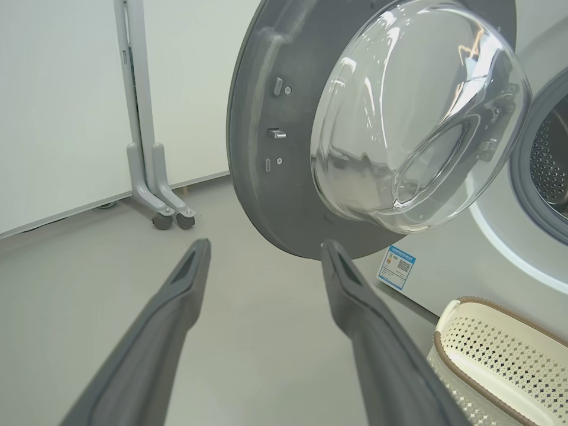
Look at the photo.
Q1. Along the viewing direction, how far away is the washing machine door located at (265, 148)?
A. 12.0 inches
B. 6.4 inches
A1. A

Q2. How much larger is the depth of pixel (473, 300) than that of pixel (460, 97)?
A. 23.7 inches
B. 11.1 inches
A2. B

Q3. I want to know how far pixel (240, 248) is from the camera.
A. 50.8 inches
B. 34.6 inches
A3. B

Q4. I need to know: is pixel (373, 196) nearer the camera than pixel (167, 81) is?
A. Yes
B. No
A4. A

